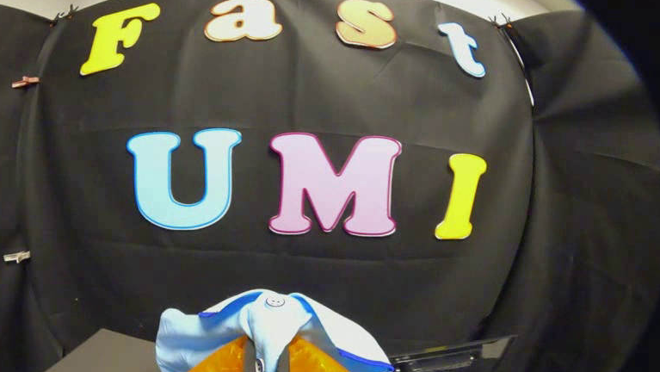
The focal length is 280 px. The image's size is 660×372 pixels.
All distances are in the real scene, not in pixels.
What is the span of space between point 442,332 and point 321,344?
99.7cm

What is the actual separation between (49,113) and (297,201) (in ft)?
3.141

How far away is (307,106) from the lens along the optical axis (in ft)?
2.467

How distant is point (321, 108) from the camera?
75.7 centimetres

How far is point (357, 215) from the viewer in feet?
2.571

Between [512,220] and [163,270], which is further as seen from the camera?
[512,220]

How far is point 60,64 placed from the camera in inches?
22.53

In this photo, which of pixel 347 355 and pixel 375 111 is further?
pixel 375 111

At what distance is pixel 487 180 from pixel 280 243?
711mm

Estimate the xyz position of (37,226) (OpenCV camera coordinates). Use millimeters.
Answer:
(-976, 116, 557)

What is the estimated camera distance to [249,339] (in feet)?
0.368

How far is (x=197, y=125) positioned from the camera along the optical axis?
2.302 ft

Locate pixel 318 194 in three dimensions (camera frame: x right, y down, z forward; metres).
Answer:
(-0.030, 0.025, 0.766)

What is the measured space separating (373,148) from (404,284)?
0.479 metres

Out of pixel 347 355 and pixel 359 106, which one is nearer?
pixel 347 355

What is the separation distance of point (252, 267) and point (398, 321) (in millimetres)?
530

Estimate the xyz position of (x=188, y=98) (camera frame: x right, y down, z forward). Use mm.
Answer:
(-379, -298, 693)

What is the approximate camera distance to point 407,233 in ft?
2.654

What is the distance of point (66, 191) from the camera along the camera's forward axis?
0.623m

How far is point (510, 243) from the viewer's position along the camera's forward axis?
2.886 feet

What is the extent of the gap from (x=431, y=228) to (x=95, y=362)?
89.3 cm
